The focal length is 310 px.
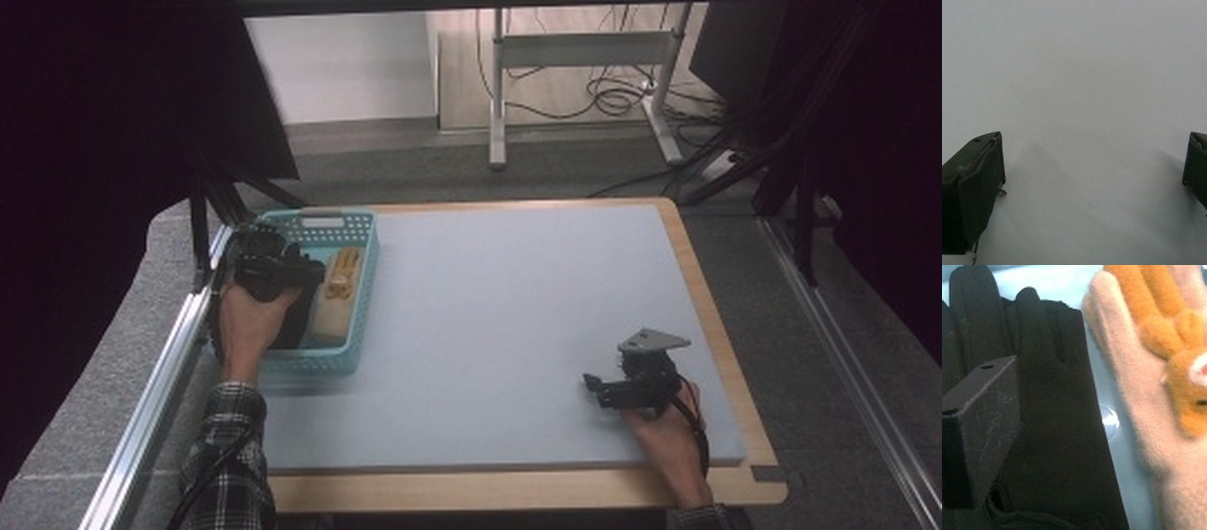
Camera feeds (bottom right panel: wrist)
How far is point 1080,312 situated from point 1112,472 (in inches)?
4.02

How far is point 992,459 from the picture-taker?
0.088 meters

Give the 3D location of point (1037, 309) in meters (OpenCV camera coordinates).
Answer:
(-0.022, -0.053, 0.186)

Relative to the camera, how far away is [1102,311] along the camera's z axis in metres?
0.190

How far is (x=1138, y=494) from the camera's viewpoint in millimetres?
176

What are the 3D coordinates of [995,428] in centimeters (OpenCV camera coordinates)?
(-2.2, 0.9, 8.9)

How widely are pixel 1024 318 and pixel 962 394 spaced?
114 mm

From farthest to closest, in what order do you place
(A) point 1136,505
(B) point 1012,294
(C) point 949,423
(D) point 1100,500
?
(B) point 1012,294 → (A) point 1136,505 → (D) point 1100,500 → (C) point 949,423

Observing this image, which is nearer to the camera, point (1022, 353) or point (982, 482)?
point (982, 482)

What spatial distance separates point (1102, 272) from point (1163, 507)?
14.7cm

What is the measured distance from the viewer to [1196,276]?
0.180 meters

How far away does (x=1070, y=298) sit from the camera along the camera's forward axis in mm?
219

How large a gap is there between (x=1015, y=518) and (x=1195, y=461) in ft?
0.291

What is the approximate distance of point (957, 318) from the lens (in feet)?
0.634

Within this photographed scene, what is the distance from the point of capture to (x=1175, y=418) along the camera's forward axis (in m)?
0.149

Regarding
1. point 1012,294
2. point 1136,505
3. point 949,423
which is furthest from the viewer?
point 1012,294

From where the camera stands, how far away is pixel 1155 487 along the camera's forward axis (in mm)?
153

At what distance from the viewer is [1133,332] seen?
6.88 inches

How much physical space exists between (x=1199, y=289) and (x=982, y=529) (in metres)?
0.174

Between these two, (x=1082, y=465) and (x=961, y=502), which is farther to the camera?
(x=1082, y=465)

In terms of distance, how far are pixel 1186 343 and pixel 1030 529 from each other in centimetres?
12.0

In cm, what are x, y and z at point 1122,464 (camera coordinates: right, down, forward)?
(2.9, 3.9, 18.1)

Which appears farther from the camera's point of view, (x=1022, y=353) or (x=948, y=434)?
(x=1022, y=353)
